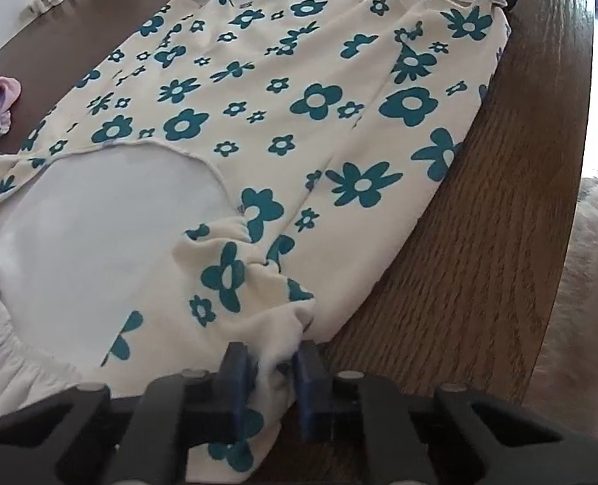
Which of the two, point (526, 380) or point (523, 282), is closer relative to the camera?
point (526, 380)

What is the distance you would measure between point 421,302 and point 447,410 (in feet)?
0.31

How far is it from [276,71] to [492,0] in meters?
0.16

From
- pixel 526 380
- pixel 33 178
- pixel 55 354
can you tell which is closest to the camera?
pixel 526 380

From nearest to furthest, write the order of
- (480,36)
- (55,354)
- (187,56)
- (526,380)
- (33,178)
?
(526,380)
(55,354)
(480,36)
(33,178)
(187,56)

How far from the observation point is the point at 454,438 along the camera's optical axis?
79 millimetres

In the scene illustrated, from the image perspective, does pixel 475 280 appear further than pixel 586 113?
No

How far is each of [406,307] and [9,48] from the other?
717mm

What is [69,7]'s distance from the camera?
608mm

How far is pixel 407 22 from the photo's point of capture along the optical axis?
26.4 centimetres

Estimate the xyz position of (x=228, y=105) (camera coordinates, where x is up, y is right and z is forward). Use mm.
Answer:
(85, -43, 284)

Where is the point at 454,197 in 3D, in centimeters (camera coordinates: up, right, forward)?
(2.0, 6.9, 20.1)

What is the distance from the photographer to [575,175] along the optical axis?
18.9 centimetres

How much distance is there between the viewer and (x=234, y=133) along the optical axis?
0.26 metres

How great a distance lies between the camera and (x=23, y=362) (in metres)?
0.20

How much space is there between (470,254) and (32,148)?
32.3 centimetres

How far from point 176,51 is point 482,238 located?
0.919ft

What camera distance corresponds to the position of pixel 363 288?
0.18 meters

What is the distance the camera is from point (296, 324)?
16.3 cm

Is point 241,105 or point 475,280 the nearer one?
point 475,280

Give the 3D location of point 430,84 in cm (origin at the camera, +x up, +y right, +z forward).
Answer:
(8.4, 7.1, 23.7)

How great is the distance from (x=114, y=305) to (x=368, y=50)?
0.653 feet

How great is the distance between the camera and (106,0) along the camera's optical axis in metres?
0.55
